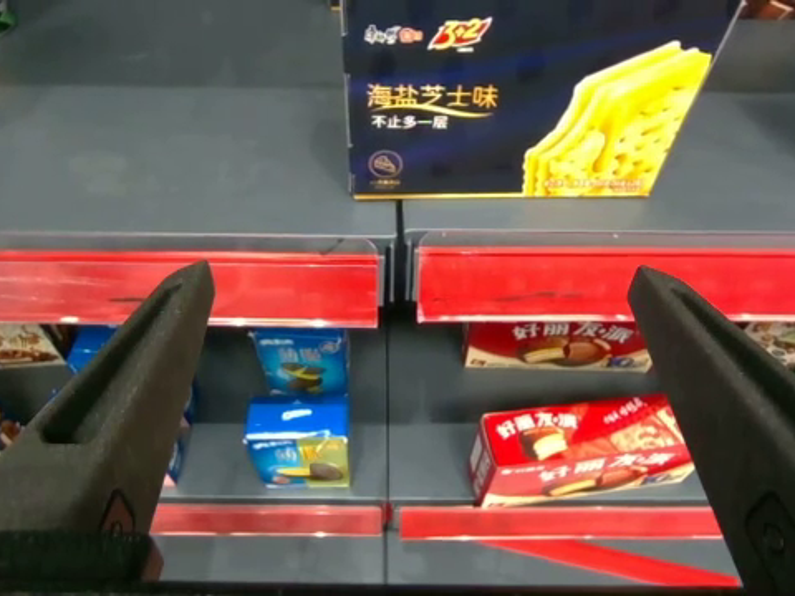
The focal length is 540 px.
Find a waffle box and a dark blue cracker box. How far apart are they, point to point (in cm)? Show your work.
Waffle box: pixel (524, 96), depth ≈ 23.6 cm
Dark blue cracker box: pixel (295, 439), depth ≈ 50.8 cm
Gap in the image plane ≈ 26.6 cm
Depth gap = 50.8 - 23.6 = 27.2 cm
Distance = √(gap in the image plane² + depth gap²) = √(26.6² + 27.2²) = 38.0 cm
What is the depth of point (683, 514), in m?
0.583
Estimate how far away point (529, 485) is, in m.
0.535
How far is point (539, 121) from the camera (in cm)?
24.6
